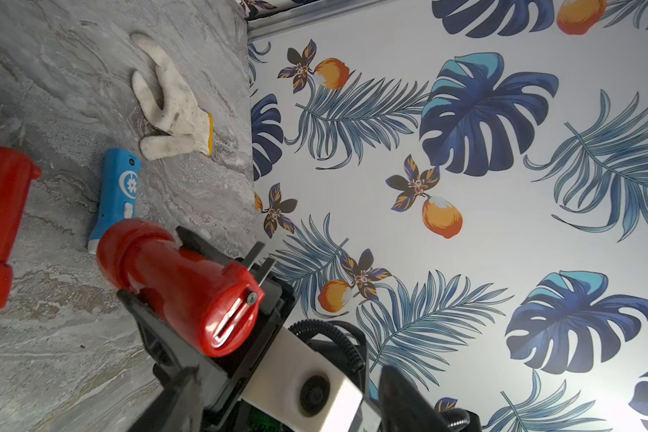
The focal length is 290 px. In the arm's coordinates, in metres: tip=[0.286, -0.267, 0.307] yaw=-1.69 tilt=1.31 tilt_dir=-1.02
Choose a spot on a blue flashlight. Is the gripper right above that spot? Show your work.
Blue flashlight: at (117, 193)
Spot straight below the gripper: left of the picture
Offset right in the picture ~ 0.142 m
Offset up in the picture ~ 0.116 m
Picture right, in the arm's axes = (cos(yaw), sin(yaw)) = (cos(-1.69), sin(-1.69)) = (-0.119, -0.993)
Picture up, in the arm's axes = (-sin(yaw), cos(yaw)) = (0.993, -0.119)
Move = offset right * picture right + offset up * picture up = 0.142 * (-0.119, -0.993) + 0.116 * (0.993, -0.119) = (0.098, -0.155) m
Target = tip + move = (0.286, -0.267) + (0.098, -0.155) = (0.384, -0.422) m
Length of the move = sqrt(0.098**2 + (-0.155)**2) = 0.183 m
Lined up (within 0.02 m)? 0.183 >= 0.02, so no
